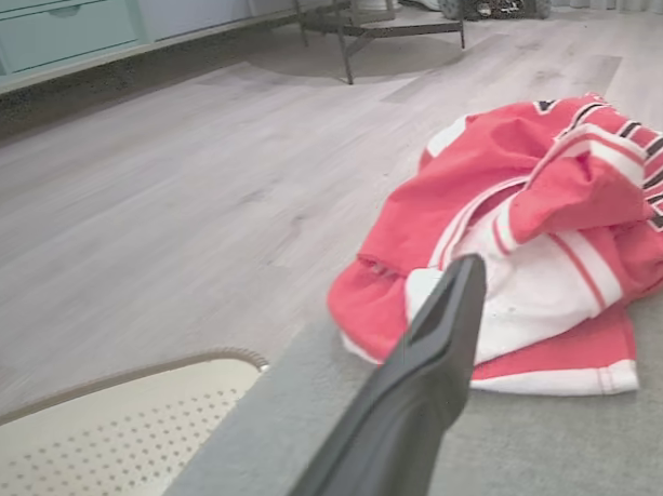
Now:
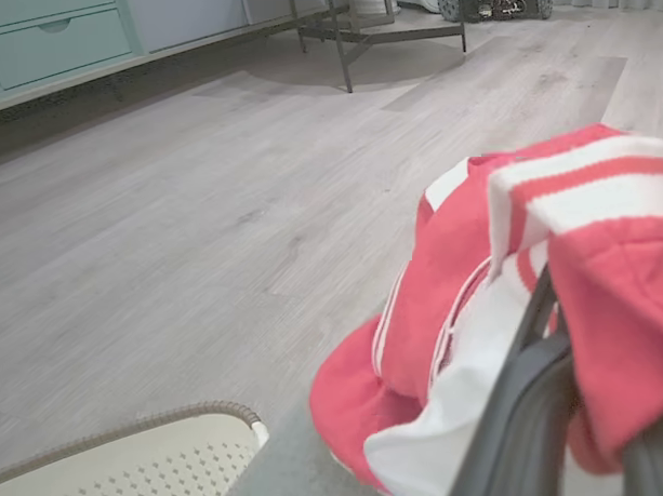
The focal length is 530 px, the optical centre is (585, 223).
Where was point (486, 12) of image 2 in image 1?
[485, 11]
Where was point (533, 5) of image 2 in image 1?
[532, 5]
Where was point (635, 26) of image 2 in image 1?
[632, 27]
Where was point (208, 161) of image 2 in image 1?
[211, 145]
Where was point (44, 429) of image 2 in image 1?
[57, 384]
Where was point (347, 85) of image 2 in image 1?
[348, 77]
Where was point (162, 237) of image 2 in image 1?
[168, 214]
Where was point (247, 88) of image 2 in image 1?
[249, 77]
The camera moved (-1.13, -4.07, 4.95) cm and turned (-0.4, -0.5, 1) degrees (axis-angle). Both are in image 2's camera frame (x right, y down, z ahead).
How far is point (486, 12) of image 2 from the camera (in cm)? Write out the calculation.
Match in image 1: (485, 11)
Lens distortion: small
With the camera's turn undone = (485, 11) rotated by (0.4, 0.5, -1) degrees = (486, 9)
Shift in y = 9 - 12 = -3 px, too small to triangulate
Depth by eye: about 310.7 cm
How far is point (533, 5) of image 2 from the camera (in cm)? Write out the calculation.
Match in image 1: (532, 5)
Lens distortion: small
With the camera's turn undone = (532, 5) rotated by (0.4, 0.5, -1) degrees = (533, 2)
Shift in y = 2 - 5 = -3 px, too small to triangulate
Depth by eye: about 320.3 cm
